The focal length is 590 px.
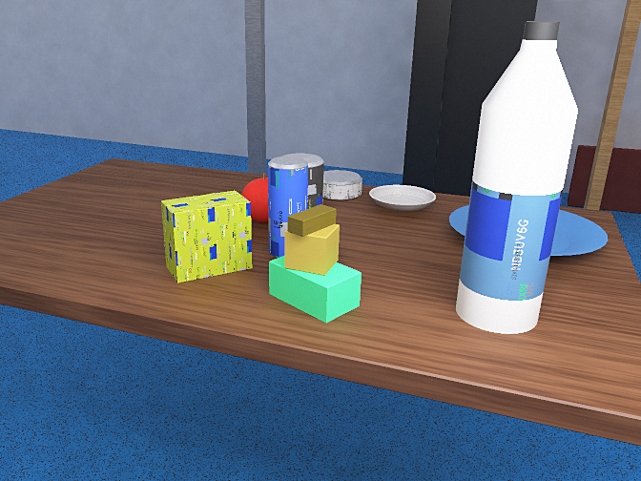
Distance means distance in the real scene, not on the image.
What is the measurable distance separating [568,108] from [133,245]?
22.98 inches

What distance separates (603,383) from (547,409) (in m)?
0.07

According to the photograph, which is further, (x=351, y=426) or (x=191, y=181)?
(x=351, y=426)

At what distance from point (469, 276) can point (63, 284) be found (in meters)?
0.49

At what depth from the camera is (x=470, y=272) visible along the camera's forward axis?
643 millimetres

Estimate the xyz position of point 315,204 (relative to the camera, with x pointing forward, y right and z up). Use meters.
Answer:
(0.831, -0.008, 0.050)

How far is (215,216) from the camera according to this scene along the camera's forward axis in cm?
72.1

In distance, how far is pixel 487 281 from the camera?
2.063 ft

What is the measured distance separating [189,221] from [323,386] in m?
0.94

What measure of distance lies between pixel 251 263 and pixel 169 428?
0.77 metres

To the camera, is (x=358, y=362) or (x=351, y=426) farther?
(x=351, y=426)

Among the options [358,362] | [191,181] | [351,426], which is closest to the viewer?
[358,362]

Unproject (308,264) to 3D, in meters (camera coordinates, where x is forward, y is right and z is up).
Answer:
(0.658, -0.014, -0.027)

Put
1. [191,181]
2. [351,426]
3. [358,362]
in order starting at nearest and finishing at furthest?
[358,362] < [191,181] < [351,426]

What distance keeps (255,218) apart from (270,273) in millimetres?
226

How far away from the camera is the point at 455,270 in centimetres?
78.7

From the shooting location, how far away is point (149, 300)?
686 mm

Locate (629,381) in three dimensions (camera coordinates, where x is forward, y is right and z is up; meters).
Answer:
(0.572, 0.288, -0.132)

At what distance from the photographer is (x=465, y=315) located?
2.177ft

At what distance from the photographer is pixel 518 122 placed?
1.845 feet

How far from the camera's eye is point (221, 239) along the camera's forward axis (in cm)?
73.7

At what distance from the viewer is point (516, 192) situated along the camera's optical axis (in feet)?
1.92
